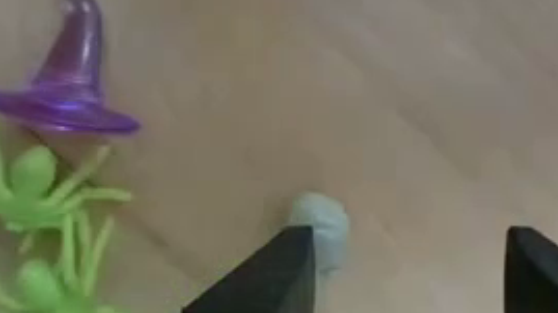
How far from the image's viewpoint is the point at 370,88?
0.392 feet

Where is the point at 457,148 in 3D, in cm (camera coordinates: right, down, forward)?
(3.3, -0.2, 12.2)

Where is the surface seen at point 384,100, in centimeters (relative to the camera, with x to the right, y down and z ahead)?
(1.9, -1.0, 12.0)

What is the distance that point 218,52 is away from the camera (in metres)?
0.117

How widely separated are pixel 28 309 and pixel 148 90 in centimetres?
4.2

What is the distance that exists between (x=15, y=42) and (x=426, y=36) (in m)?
0.069

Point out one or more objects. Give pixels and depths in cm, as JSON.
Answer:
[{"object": "purple witch hat", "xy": [67, 73], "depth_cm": 11.6}]

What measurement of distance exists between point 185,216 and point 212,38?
32 mm

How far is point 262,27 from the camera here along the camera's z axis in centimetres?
11.7

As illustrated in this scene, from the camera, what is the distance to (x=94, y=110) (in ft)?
0.382

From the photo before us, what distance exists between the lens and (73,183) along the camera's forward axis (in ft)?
0.382

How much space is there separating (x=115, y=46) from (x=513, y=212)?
0.078 metres

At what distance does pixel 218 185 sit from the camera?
0.122 m

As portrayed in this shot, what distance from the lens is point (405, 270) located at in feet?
0.415

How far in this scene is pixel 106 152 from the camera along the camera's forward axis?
0.394 feet
